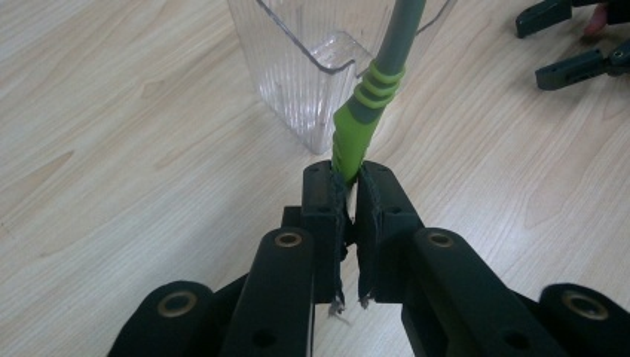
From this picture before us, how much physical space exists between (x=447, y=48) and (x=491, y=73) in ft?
0.142

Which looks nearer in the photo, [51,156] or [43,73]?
[51,156]

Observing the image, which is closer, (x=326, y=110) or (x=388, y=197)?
(x=388, y=197)

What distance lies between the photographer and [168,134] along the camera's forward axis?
0.244m

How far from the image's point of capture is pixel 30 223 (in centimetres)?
21.7

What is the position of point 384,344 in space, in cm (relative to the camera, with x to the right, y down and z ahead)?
(4.4, 10.5, 20.5)

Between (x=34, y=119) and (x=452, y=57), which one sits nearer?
(x=34, y=119)

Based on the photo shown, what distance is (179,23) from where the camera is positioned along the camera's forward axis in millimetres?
278

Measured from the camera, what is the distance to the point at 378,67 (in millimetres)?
77

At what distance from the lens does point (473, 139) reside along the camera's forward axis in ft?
0.842

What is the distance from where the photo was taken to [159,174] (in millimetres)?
233

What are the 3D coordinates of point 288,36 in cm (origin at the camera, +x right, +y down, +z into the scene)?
(-1.2, -6.4, 14.5)

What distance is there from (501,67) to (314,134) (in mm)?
190

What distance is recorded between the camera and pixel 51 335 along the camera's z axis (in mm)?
196

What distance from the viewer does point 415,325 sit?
7.2 centimetres

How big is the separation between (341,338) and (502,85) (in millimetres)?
243

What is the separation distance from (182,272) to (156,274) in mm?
16
